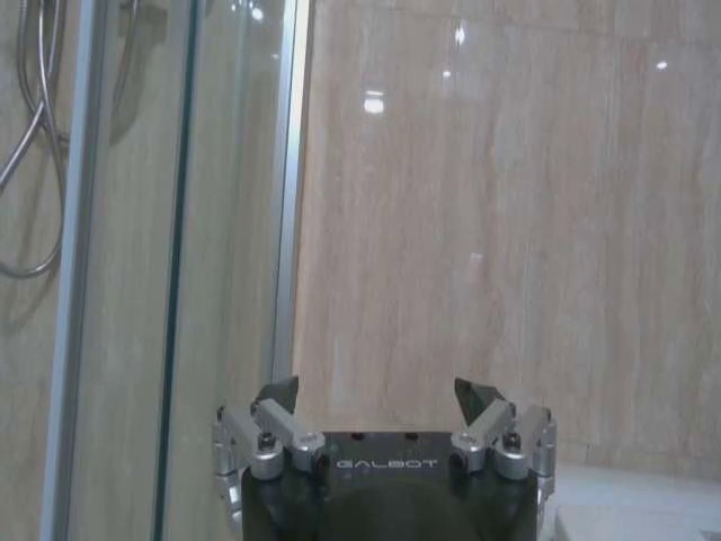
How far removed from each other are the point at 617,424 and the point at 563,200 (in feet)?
1.06

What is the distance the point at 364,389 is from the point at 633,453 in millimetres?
498

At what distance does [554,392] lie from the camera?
0.65 metres

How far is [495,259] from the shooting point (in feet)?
2.08

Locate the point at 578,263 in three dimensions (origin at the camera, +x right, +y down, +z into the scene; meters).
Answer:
(0.385, -0.015, 0.647)

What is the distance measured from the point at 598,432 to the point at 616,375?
83 mm

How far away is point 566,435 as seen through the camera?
64.6 centimetres

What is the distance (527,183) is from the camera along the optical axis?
0.63 m

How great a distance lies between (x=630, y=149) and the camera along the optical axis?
2.089 ft

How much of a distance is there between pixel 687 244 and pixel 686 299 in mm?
76

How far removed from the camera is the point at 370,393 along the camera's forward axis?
0.65 m

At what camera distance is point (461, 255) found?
625 mm

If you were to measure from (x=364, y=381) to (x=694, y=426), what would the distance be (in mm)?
607

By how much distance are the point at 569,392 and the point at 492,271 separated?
0.22m

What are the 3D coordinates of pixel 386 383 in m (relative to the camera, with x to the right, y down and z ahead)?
(0.042, 0.144, 0.642)

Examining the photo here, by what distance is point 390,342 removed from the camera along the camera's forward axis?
0.64 m

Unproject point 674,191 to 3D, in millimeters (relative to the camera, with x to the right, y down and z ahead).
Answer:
(563, -112, 653)

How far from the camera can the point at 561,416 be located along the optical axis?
2.124 feet
